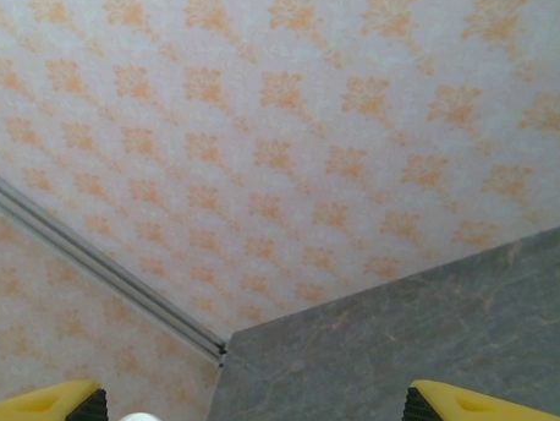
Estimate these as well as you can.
Which one's nearer, pixel (98, 168) or pixel (225, 269)? Reply in plain English. Between pixel (98, 168) and pixel (225, 269), the lens is nearest to pixel (98, 168).
From where this photo was taken, how far away is pixel (81, 132)? Reply in plain English. The depth of pixel (81, 132) is 0.663m.
how far away is pixel (18, 86) from the camera in this shot
Reply in plain English. From the viewpoint of this photo, pixel (18, 86) is 0.626m away.
Pixel (517, 29) is how far from pixel (98, 168)? Reply in plain English. The estimated distance from pixel (517, 29) to pixel (98, 168) is 0.563m.
Pixel (394, 294) further away than pixel (517, 29)? Yes.
What is the depth value of pixel (292, 38)? Reply in plain English. In camera coordinates, pixel (292, 38) has a depth of 0.508m.
